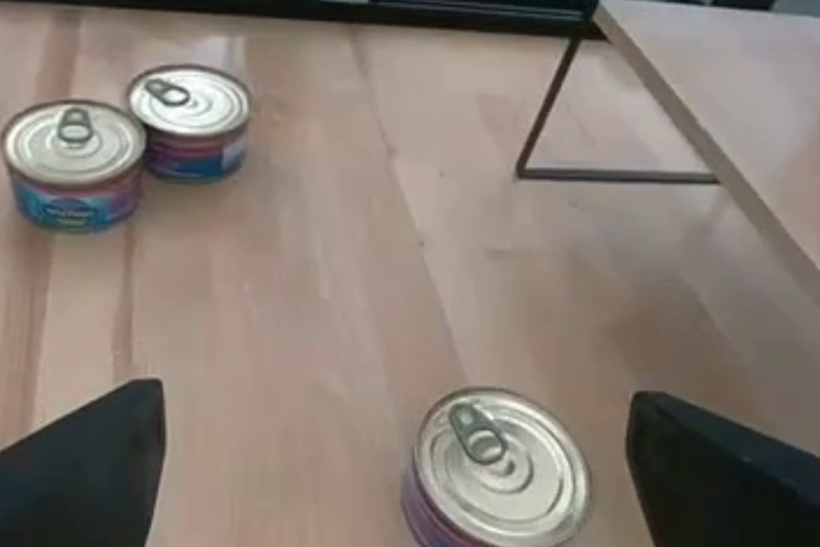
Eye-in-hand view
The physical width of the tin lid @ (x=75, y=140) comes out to 8.2 cm.
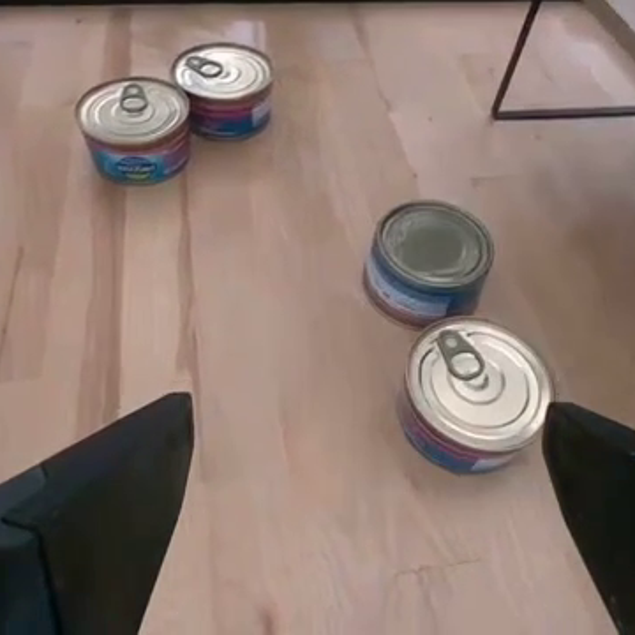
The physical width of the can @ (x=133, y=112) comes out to 7.7 cm.
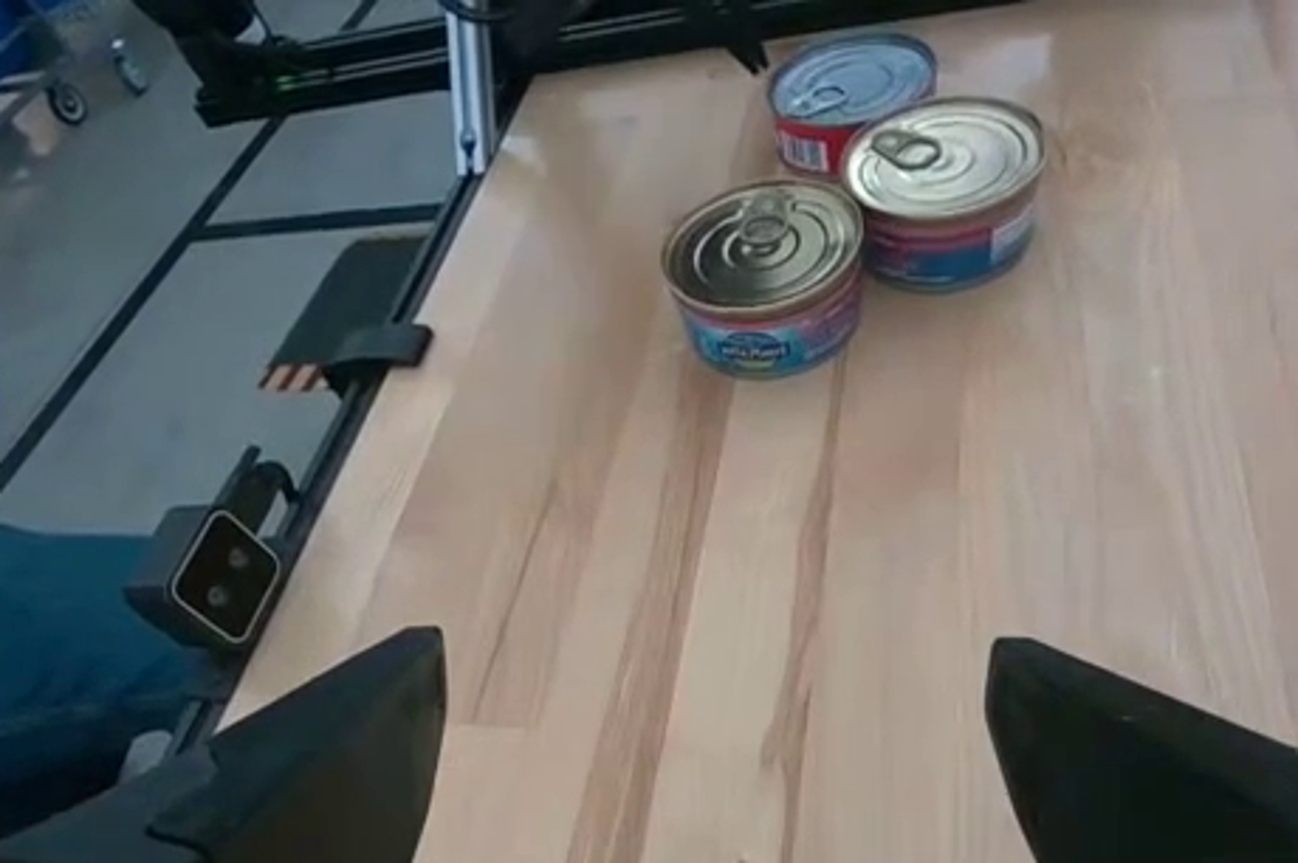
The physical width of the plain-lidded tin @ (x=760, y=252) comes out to 8.0 cm.
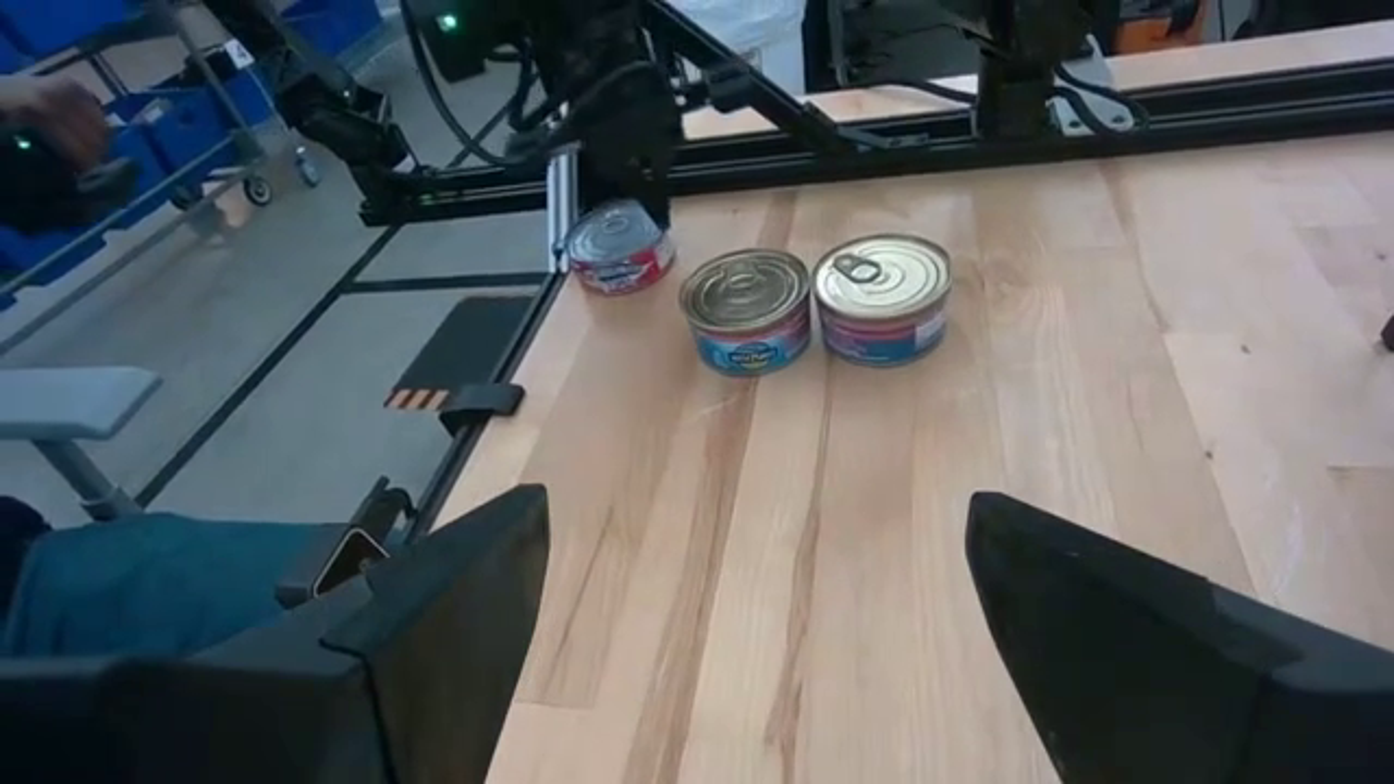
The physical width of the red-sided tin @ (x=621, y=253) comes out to 7.2 cm.
